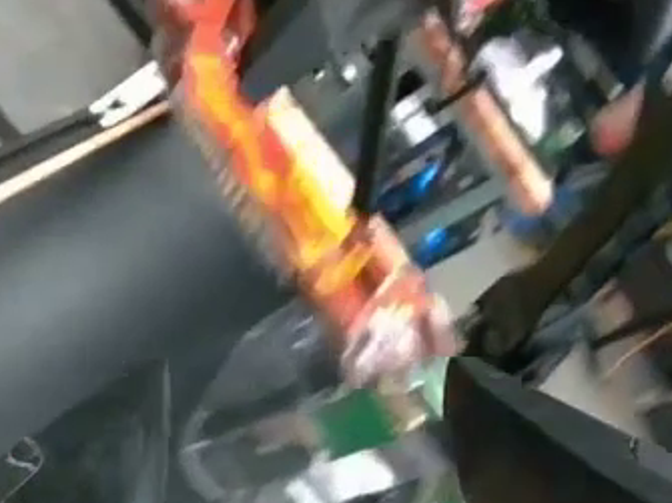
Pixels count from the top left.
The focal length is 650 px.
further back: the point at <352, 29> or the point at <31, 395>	The point at <31, 395>
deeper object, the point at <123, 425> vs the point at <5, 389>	The point at <5, 389>
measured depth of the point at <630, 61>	19.3 centimeters
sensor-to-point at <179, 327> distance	42.5 centimeters
